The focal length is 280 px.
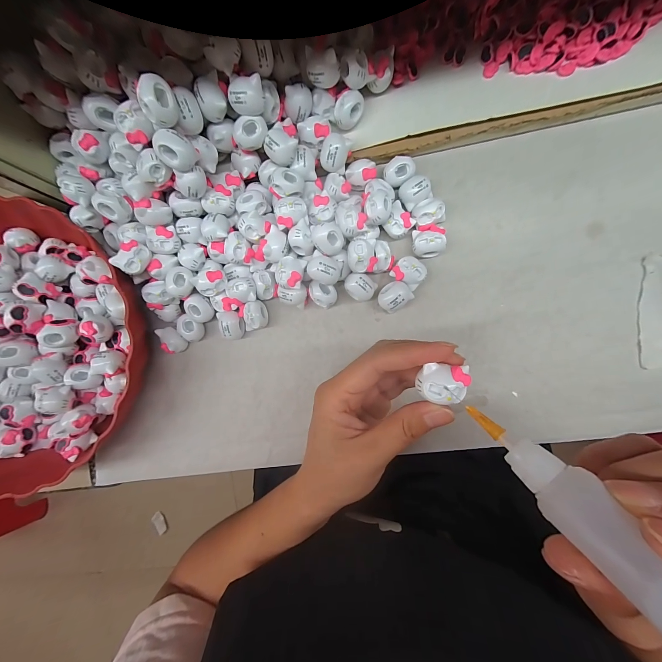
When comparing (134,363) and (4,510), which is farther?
(4,510)

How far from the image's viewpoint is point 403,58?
0.215m

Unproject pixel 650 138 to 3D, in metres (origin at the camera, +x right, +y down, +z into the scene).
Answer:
(0.243, -0.146, 0.211)

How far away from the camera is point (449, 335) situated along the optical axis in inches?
9.12

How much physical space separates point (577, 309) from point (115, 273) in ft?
1.171

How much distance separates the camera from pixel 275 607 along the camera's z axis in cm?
16.6

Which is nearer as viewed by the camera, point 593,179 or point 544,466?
point 544,466

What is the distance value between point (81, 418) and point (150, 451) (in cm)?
6.4

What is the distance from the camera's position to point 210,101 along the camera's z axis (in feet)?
0.617

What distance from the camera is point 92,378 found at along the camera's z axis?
0.774 ft

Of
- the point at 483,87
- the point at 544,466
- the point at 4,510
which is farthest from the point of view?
the point at 4,510

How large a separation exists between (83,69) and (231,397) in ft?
0.800

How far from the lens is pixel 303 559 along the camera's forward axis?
0.191 m

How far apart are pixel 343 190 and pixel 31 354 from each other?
287mm

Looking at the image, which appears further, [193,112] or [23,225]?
[23,225]

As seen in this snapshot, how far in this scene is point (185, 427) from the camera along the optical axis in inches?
10.16

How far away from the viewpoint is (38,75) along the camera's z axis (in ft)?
0.605

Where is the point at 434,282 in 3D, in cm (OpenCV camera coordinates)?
(8.8, -4.2, 23.6)

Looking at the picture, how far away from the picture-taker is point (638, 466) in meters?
0.103

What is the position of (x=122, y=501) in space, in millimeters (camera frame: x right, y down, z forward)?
(-1130, 922, 1510)

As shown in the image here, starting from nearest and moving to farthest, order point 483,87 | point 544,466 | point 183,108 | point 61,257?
point 544,466, point 183,108, point 483,87, point 61,257

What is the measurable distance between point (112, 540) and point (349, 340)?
2.170 meters

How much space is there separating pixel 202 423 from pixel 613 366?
34.0cm
